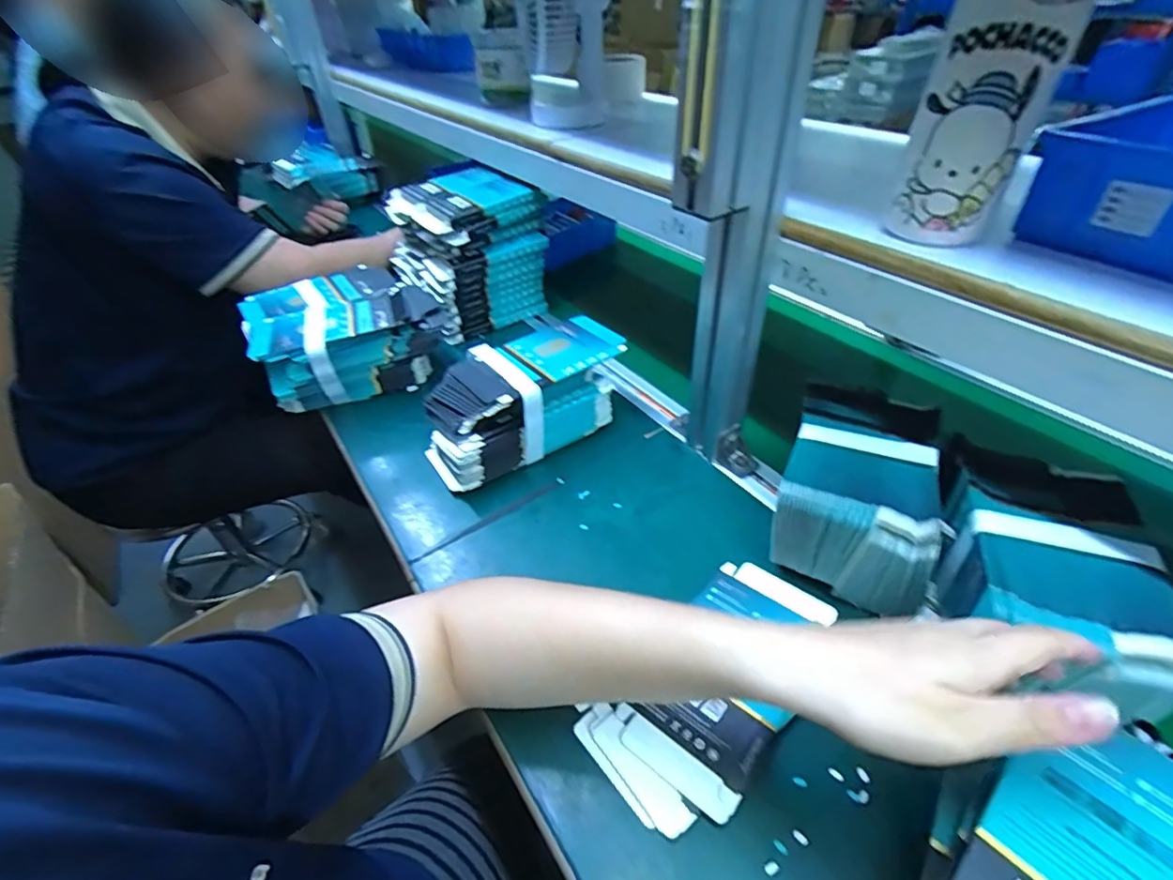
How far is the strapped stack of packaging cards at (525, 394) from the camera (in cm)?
56.9
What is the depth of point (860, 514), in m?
0.388
